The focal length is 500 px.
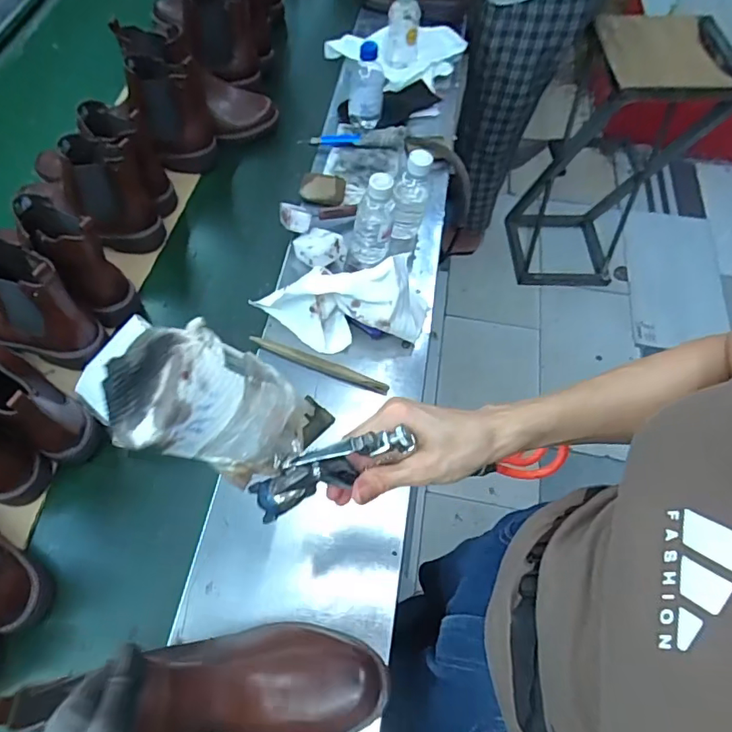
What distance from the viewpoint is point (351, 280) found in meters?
0.647

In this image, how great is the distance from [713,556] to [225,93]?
0.989m

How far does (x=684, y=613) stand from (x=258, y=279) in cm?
71.4

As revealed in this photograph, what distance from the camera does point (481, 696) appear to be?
1.217 feet

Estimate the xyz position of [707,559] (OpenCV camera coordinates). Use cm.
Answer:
(14.2, 8.2, 22.7)

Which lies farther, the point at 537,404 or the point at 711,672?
the point at 537,404

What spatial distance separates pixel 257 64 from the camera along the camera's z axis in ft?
3.382

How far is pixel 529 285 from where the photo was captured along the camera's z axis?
1.883m

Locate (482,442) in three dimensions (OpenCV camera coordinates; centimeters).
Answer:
(7.9, 5.5, 36.1)

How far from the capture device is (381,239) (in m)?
0.741

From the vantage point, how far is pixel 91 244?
0.606 m

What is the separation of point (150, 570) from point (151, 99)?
73.3 cm

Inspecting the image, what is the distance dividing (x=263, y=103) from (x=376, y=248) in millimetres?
417

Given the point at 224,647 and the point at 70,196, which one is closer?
the point at 224,647

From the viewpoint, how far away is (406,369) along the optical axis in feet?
2.271

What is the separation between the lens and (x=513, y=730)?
34.0cm

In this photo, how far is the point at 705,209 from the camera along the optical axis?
2184 mm

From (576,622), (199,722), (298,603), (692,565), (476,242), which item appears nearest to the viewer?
(692,565)

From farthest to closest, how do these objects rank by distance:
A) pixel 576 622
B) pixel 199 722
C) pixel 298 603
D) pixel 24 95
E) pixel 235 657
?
pixel 24 95 > pixel 298 603 > pixel 235 657 > pixel 199 722 > pixel 576 622

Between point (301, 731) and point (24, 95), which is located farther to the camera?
point (24, 95)

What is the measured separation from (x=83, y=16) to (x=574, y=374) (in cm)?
167.4

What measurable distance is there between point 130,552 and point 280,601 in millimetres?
195

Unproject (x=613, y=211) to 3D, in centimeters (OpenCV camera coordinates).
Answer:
(92.4, -58.2, 208.3)
